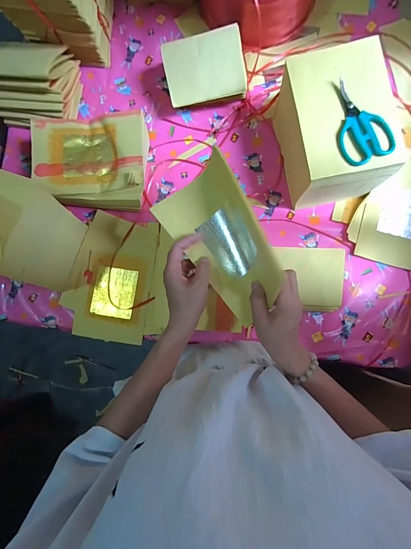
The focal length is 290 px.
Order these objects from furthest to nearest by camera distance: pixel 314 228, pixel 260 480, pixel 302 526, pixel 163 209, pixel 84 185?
1. pixel 314 228
2. pixel 84 185
3. pixel 163 209
4. pixel 260 480
5. pixel 302 526

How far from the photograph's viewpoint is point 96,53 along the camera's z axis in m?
0.65

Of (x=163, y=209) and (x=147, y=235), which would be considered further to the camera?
(x=147, y=235)

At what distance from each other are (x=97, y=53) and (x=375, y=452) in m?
0.89

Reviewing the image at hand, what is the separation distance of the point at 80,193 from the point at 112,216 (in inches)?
3.47

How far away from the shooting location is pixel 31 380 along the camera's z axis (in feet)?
4.54

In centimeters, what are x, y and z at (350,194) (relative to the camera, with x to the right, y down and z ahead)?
(30.8, -16.9, 61.7)

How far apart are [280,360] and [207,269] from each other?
0.530ft

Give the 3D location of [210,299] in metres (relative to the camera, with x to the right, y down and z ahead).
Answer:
(0.009, 0.046, 0.538)

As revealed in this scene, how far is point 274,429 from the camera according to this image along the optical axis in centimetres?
26.3

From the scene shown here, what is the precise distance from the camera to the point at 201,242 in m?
0.45

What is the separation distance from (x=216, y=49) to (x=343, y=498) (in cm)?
73.3

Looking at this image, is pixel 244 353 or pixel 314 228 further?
pixel 314 228

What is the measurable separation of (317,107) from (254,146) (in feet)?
0.61

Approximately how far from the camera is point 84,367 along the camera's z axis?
139.1 centimetres

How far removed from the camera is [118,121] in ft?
1.92

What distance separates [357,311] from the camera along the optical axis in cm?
62.4

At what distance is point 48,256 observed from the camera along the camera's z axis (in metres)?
0.56

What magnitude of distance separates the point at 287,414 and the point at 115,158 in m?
0.54

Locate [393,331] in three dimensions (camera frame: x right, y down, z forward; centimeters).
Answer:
(39.3, 11.8, 61.0)

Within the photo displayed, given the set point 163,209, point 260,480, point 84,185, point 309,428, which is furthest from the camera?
point 84,185

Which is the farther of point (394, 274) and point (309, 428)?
point (394, 274)

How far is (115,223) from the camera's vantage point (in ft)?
2.16
